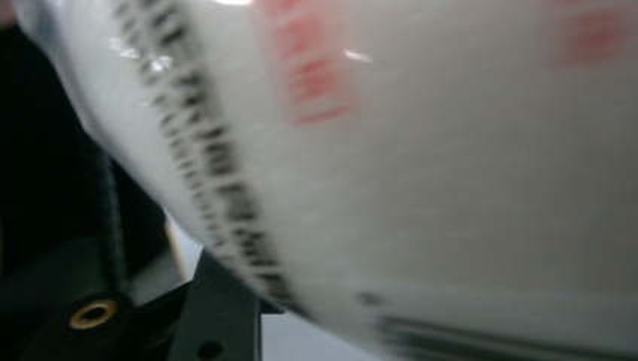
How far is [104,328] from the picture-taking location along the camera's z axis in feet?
0.20
